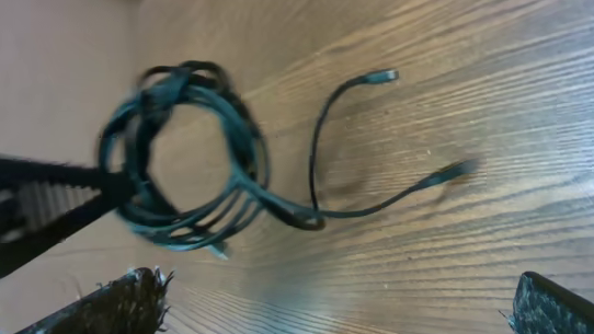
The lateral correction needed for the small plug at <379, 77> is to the right.
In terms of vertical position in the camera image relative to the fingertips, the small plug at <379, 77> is further up.
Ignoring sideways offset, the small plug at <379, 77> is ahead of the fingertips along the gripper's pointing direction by 26 centimetres.
